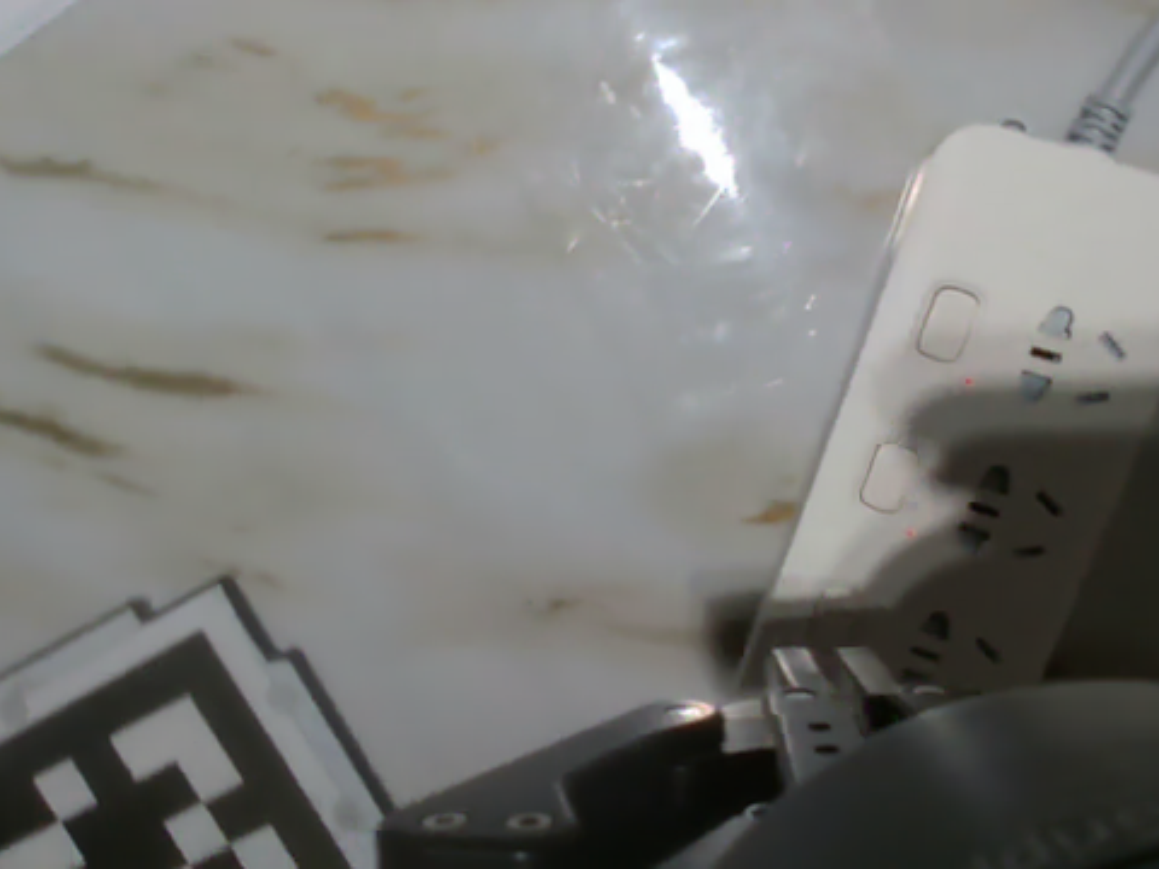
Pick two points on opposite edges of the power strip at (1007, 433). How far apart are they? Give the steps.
Physical size ≈ 7.3 cm
Opposite edges: (851, 380), (1125, 474)
Size in the image = √((1125 − 851)² + (474 − 380)²) = 290 px
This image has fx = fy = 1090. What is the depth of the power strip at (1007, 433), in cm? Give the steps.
Depth = focal length × physical size ÷ size in the image = 1090 × 7.3 ÷ 290 = 27.4 cm
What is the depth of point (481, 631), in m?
0.340
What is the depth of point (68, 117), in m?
0.329
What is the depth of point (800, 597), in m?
0.299
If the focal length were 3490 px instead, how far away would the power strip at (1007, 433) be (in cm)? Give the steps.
Depth = focal length × physical size ÷ size in the image = 3490 × 7.3 ÷ 290 = 87.9 cm
